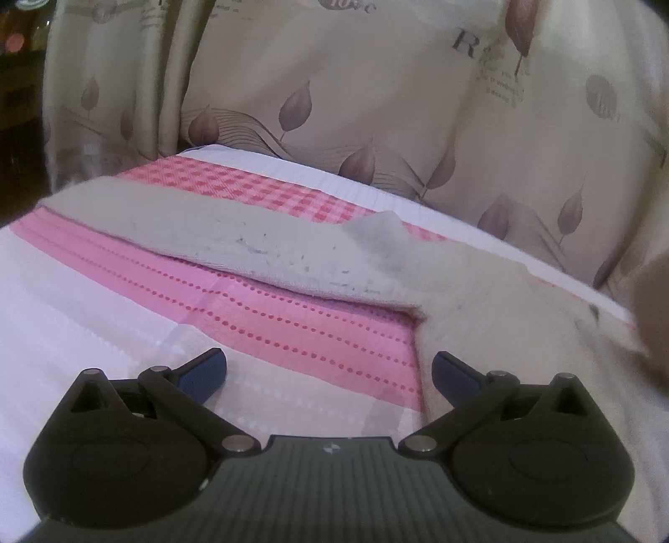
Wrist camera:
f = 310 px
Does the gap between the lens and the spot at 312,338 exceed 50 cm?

no

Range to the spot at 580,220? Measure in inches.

about 16.5 in

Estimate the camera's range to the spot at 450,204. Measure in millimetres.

about 471 mm

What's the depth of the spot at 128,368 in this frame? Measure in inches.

about 5.5 in

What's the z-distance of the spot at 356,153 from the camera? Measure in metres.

about 0.485 m

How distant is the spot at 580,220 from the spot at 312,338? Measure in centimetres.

about 52.4 cm

